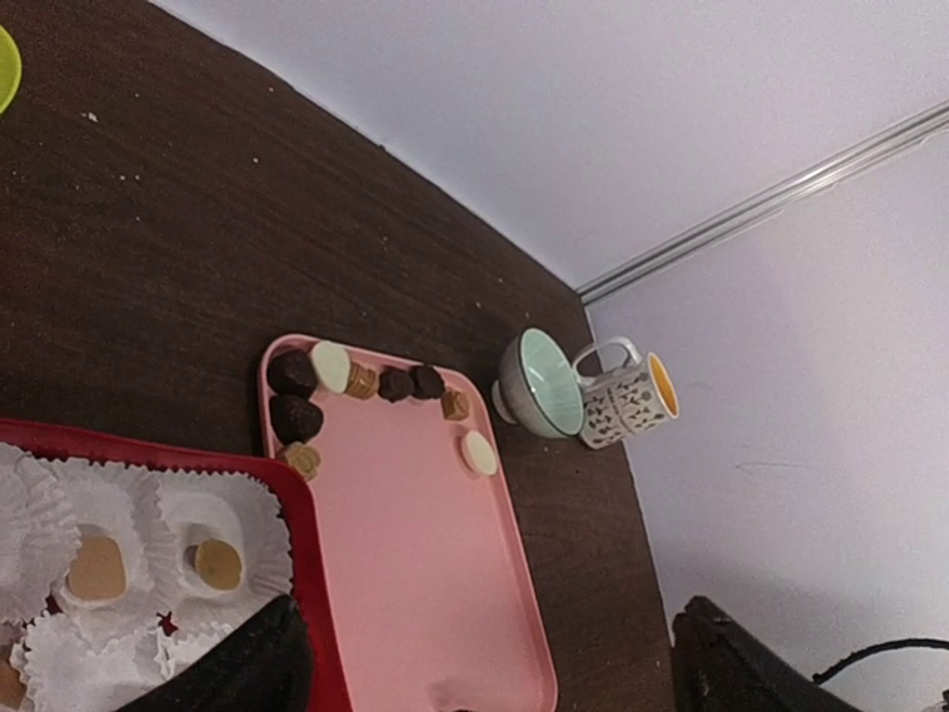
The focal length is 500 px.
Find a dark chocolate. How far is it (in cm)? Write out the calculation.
Position in the image: (294, 416)
Endpoints: (297, 396), (297, 441)
Size in pixels = 441 − 396 = 45 px
Actual size ≈ 2.6 cm
Distance = focal length × actual size ÷ size in pixels = 500 × 2.6 ÷ 45 = 28.9 cm
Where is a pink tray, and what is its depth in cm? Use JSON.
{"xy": [433, 604], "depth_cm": 31.4}
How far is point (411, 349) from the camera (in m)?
0.415
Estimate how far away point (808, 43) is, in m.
0.472
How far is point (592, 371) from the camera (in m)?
0.639
